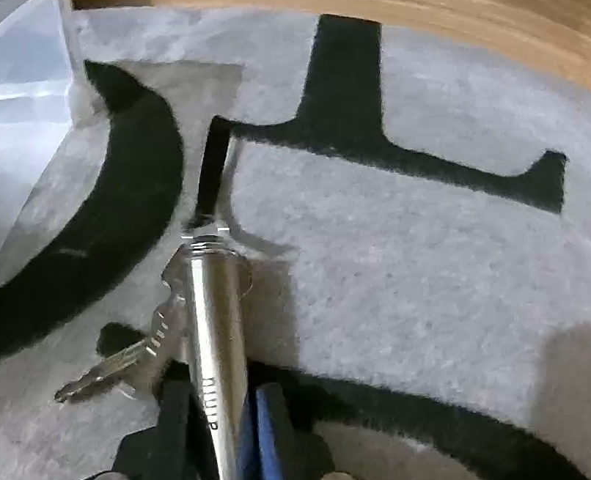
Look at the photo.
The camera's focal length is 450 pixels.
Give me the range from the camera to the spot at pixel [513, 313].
Roughly 15.2 centimeters from the viewpoint.
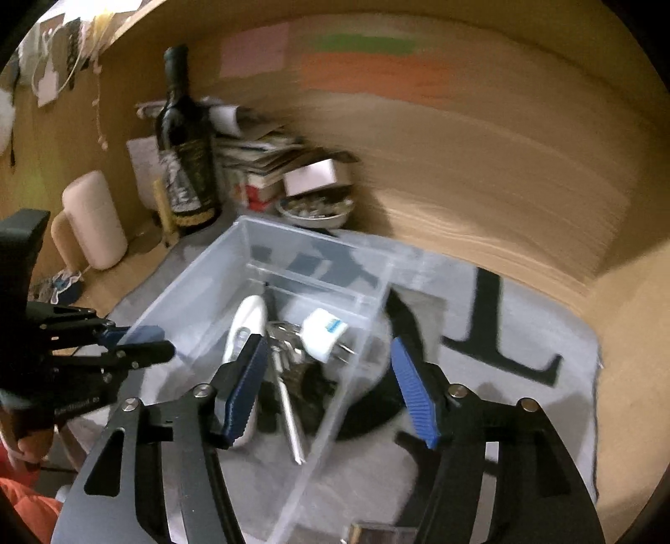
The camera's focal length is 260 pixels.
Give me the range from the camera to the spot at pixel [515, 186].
Roughly 26.2 centimeters from the viewpoint.
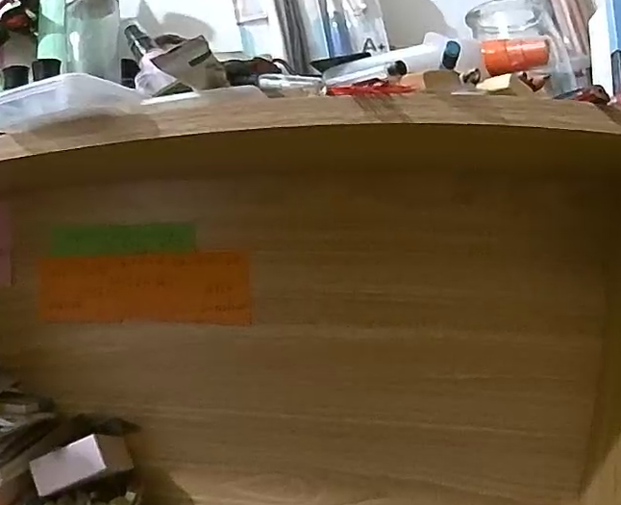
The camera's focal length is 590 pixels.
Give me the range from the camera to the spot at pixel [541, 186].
Roughly 48.4 centimeters from the viewpoint.
